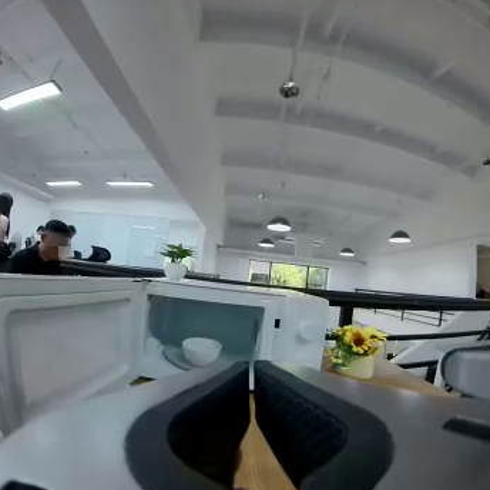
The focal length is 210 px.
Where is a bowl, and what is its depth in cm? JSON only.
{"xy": [201, 351], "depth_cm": 50.4}
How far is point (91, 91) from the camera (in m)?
2.166
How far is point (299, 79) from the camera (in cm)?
230.9
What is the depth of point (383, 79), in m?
2.002
